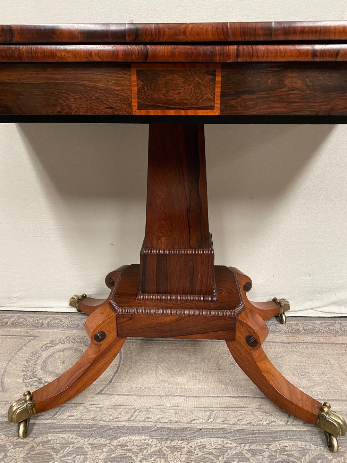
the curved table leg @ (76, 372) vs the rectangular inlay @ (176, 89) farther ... curved table leg
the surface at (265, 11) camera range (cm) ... 105.9
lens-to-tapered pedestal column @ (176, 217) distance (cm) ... 94.2
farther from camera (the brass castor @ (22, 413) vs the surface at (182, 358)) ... surface at (182, 358)
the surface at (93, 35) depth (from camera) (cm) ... 70.3
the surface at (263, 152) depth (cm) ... 118.0
